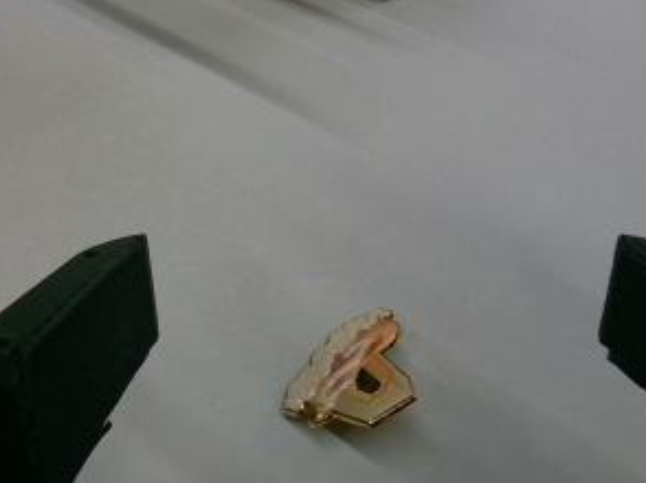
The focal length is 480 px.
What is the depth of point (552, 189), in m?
0.174
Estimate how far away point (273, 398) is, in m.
0.124
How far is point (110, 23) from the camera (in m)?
0.230
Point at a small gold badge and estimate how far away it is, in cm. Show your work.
Location: (352, 389)
Edge pixels: (289, 415), (388, 358)
Size in the image = sqrt((388 - 289)^2 + (415 - 358)^2) = 114 px
True size ≈ 2.9 cm
Depth = focal length * true size / size in the image = 480 * 2.9 / 114 = 12.2 cm
